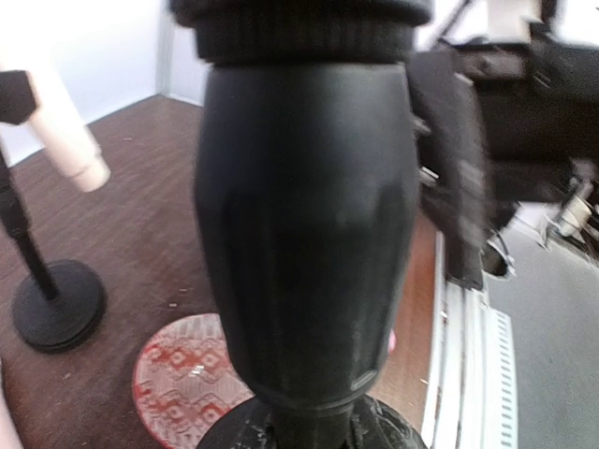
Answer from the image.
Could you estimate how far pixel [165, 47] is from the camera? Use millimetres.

649 millimetres.

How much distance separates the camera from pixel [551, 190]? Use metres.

0.103 metres.

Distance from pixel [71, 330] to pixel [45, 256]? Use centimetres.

12.6 centimetres.

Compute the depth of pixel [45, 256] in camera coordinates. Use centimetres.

28.3 centimetres.

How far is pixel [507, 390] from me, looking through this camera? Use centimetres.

29.4 centimetres.

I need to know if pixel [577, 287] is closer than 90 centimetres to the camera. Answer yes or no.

Yes.

